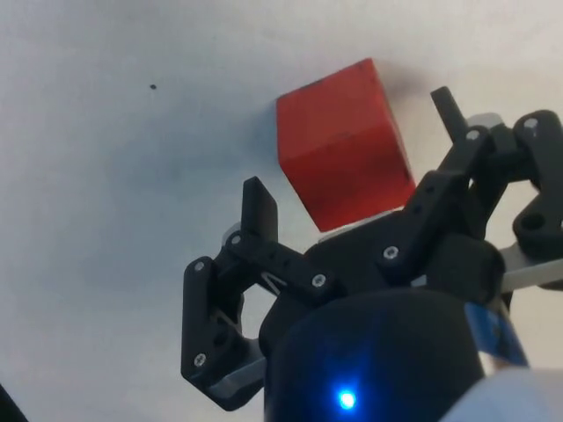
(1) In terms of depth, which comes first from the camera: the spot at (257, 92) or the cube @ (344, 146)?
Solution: cube @ (344, 146)
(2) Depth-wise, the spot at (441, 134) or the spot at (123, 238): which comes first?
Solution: spot at (441, 134)
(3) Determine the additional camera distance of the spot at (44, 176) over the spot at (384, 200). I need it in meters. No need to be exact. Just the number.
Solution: 0.06
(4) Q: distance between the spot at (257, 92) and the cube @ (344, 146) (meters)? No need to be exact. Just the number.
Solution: 0.06
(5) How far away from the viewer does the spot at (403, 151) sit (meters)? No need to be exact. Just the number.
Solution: 0.23
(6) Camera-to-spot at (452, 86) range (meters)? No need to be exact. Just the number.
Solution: 0.26
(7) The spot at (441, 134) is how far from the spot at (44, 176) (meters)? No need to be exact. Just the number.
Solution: 0.21
